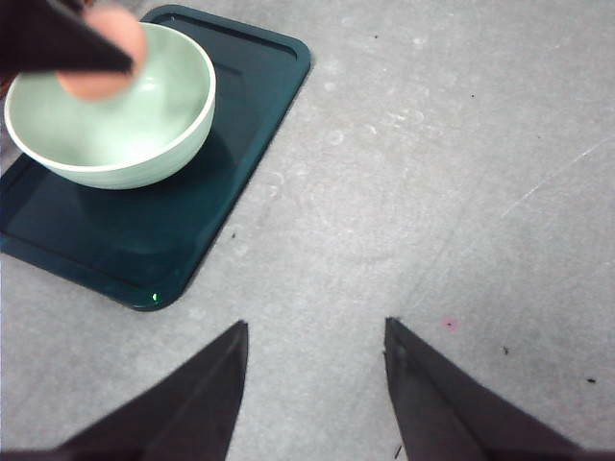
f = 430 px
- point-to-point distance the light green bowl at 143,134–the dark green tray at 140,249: 10 cm
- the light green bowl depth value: 34 cm
